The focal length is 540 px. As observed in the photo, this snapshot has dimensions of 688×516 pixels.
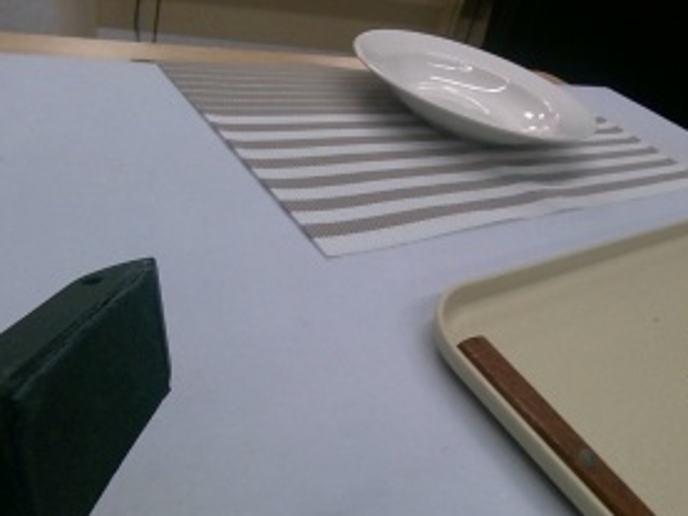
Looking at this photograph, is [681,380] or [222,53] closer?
[681,380]

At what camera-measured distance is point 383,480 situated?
17.1 centimetres

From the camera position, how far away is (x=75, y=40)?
0.438 m

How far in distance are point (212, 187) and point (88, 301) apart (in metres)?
0.216

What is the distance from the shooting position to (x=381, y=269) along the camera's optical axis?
26.2 cm

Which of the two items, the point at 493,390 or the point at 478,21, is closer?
the point at 493,390

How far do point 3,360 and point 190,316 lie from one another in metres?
0.150

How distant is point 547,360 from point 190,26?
149.3 cm

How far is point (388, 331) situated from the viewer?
0.227 m

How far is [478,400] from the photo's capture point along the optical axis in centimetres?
20.6

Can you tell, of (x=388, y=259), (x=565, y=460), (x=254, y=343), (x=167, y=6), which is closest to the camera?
(x=565, y=460)

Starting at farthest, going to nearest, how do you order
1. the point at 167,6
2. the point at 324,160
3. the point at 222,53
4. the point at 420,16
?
the point at 420,16 > the point at 167,6 > the point at 222,53 > the point at 324,160

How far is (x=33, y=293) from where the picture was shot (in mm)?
201

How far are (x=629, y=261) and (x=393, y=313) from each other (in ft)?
0.587

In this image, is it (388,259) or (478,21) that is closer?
(388,259)

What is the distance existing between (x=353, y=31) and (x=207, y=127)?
1528 millimetres

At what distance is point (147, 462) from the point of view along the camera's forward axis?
0.160 metres

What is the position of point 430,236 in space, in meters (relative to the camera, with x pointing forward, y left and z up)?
(0.298, -0.049, 0.012)

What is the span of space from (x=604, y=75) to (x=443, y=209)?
1107 millimetres

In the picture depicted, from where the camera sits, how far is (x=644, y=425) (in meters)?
0.216

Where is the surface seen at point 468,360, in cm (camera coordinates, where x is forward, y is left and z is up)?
(20.8, -4.9, -4.0)

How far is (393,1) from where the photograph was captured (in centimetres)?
171.2

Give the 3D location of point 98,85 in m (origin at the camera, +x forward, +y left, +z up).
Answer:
(0.347, 0.153, 0.108)
